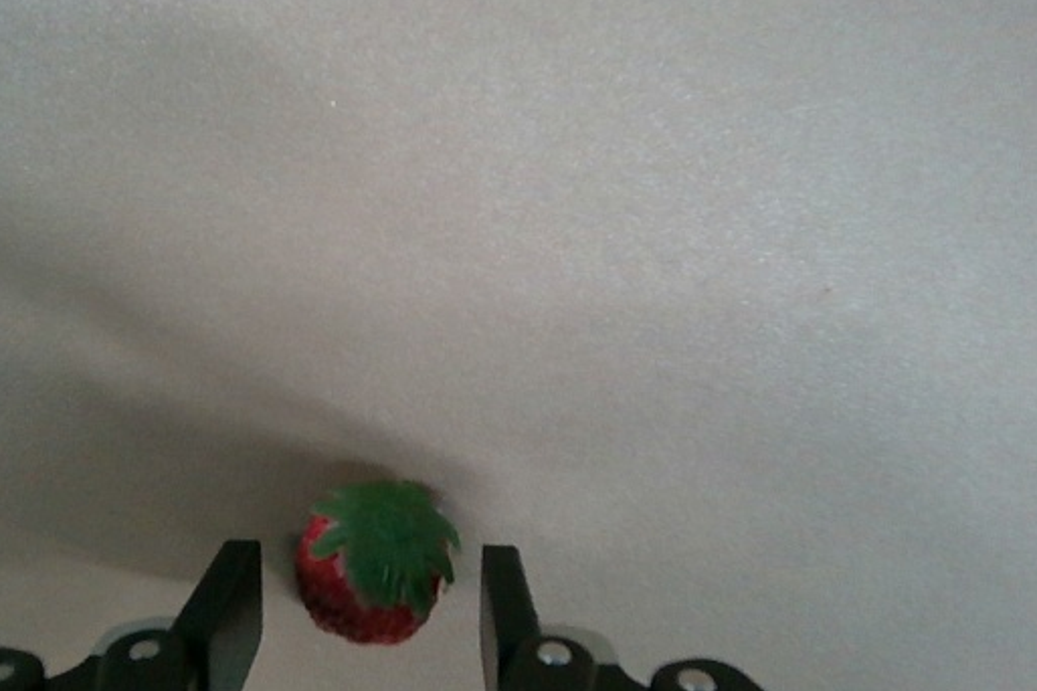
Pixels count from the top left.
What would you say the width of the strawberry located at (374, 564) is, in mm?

The real width of the strawberry located at (374, 564) is roughly 29 mm.

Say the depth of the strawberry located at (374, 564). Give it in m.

The strawberry located at (374, 564) appears at a camera distance of 0.151 m.

